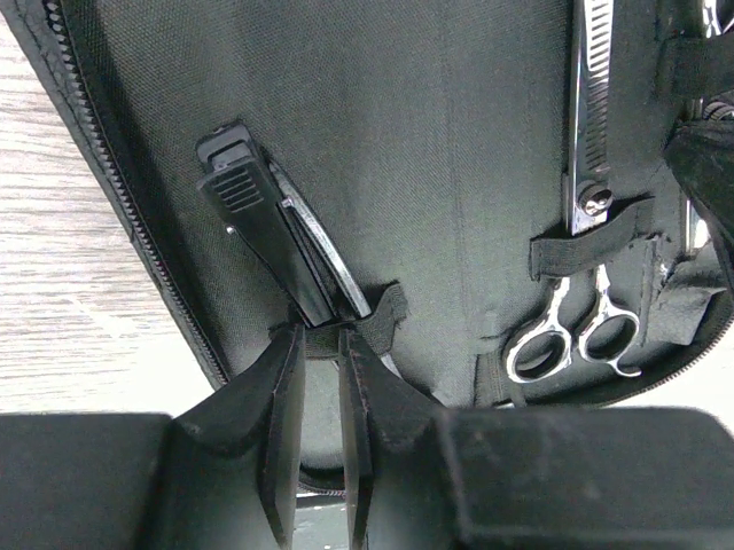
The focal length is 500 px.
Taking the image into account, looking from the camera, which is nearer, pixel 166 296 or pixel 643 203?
pixel 166 296

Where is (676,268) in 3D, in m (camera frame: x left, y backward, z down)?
(-0.107, -0.180, -0.002)

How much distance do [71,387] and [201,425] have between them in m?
0.104

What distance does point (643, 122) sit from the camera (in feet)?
0.473

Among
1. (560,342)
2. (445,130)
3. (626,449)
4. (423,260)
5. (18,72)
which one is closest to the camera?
(626,449)

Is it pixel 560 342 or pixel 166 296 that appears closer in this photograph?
pixel 166 296

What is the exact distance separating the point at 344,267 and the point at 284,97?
49 millimetres

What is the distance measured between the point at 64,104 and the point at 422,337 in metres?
0.125

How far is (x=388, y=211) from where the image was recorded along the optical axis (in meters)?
0.139

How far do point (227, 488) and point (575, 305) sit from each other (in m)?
0.160

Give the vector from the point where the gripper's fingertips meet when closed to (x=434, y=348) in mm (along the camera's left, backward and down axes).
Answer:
(-38, -29, 8)

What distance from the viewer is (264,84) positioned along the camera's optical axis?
0.113 meters

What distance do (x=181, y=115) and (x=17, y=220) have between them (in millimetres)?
50

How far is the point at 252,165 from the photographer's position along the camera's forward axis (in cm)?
11.8

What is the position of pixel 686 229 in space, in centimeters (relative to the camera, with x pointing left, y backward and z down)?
(-10.5, -17.1, -1.5)

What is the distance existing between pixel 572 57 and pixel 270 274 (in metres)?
0.096

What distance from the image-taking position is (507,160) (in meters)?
0.141

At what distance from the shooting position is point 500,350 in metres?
0.187

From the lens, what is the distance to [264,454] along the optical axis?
0.216 feet

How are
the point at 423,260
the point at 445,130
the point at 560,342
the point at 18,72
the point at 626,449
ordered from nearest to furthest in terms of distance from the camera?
the point at 626,449 < the point at 18,72 < the point at 445,130 < the point at 423,260 < the point at 560,342

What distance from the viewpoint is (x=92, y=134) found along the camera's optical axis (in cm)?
10.6

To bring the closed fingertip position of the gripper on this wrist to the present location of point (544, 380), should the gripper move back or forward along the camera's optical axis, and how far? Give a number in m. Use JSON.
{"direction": "forward", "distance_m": 0.053}

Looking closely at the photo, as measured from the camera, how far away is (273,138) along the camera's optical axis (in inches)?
4.73

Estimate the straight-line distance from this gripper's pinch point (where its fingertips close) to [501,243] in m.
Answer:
0.064

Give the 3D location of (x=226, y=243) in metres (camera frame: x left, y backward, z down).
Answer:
(0.038, -0.132, -0.009)

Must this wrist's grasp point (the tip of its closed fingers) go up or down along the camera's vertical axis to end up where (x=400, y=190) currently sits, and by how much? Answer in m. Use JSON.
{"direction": "up", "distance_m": 0.042}

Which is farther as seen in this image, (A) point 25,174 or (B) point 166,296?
(B) point 166,296
